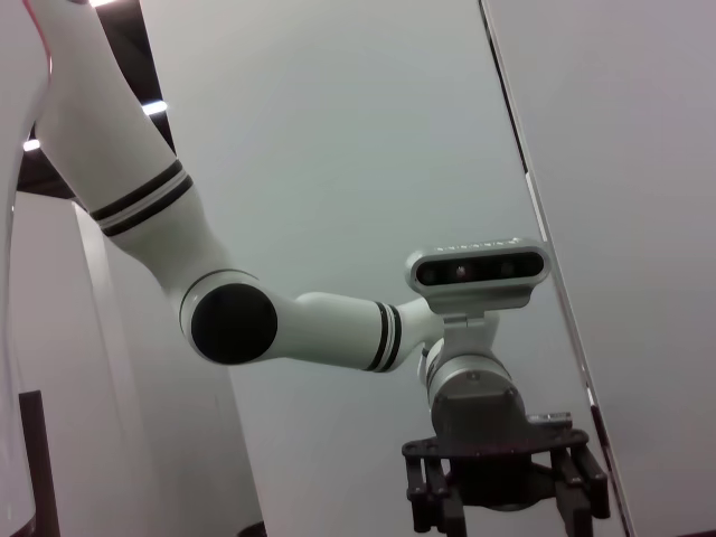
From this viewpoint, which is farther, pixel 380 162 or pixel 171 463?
pixel 171 463

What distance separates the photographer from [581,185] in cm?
70.7

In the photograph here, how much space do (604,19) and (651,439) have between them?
17.07 inches

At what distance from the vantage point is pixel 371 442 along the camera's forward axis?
2.341 feet

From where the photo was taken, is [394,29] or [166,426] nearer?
[394,29]

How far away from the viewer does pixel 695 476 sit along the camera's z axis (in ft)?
2.133

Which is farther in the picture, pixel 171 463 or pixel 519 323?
pixel 171 463

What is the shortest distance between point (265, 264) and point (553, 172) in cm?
32.8

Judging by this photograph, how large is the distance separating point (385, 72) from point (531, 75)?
16.0cm

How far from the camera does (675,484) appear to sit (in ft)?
2.138

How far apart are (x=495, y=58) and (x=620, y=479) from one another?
0.452m

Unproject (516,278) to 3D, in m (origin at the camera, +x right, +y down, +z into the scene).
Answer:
(0.100, 0.005, 0.449)

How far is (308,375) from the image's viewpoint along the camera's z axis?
73.4 centimetres

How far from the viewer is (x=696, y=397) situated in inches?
26.00

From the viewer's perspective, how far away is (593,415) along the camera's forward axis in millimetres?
674

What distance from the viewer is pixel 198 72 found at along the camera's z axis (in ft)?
2.639

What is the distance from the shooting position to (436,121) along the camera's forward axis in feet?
2.439

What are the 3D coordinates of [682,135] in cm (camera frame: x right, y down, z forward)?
(32.3, -13.7, 69.7)

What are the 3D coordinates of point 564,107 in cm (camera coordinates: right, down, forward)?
(21.0, -17.1, 72.0)

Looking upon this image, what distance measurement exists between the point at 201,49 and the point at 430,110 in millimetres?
283

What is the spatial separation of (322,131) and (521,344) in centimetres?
32.2
